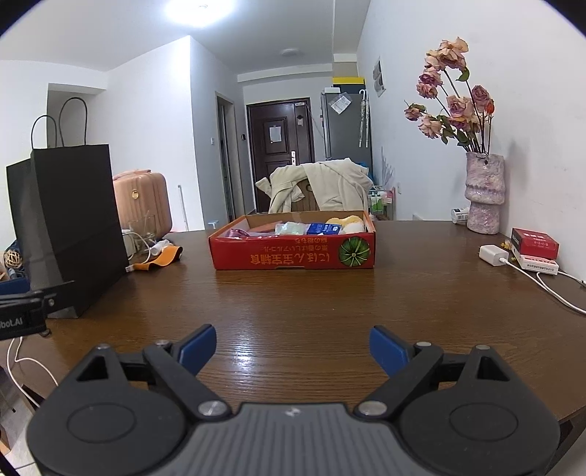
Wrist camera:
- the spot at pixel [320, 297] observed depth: 41.9 cm
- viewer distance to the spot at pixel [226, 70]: 338.4 cm
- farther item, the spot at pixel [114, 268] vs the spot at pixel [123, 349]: the spot at pixel [114, 268]
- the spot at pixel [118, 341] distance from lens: 33.0 cm
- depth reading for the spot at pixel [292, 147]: 460.7 cm
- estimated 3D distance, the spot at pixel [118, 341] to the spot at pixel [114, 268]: 27.8 cm
